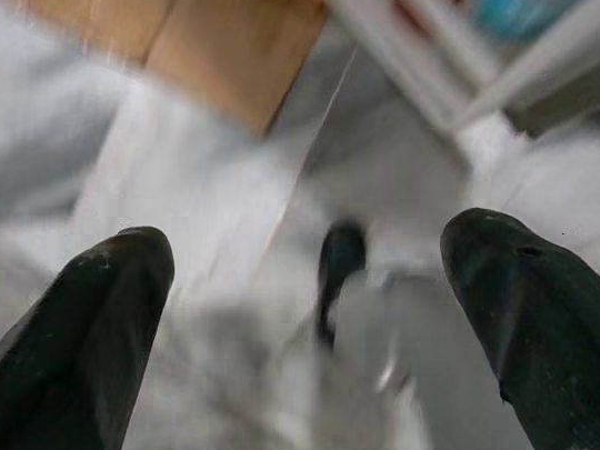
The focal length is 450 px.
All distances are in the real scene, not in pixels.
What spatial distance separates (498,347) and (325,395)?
0.643 metres

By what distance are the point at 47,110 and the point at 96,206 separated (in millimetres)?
174

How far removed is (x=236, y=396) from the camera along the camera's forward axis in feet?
2.275

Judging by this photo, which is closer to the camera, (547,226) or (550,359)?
(550,359)

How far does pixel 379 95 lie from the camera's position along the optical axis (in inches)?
26.17

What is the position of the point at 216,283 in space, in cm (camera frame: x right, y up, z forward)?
(-12.8, -9.0, 68.7)

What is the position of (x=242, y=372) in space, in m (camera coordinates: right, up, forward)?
(-0.088, -0.225, 0.691)

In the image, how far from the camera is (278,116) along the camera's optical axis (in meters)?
0.674

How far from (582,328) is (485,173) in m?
0.645

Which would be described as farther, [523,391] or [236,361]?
[236,361]

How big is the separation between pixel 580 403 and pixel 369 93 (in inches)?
25.25

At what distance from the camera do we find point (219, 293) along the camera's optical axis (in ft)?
2.256

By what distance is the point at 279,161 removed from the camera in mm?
676

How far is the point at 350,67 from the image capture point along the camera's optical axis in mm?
667

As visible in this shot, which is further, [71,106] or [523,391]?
[71,106]

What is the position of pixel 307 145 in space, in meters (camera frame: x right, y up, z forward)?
(0.010, 0.118, 0.673)

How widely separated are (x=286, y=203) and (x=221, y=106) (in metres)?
0.178

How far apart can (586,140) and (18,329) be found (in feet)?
2.481

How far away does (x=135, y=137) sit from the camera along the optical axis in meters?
0.689

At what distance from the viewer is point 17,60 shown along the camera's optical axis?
703mm

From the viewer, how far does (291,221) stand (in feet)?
2.220
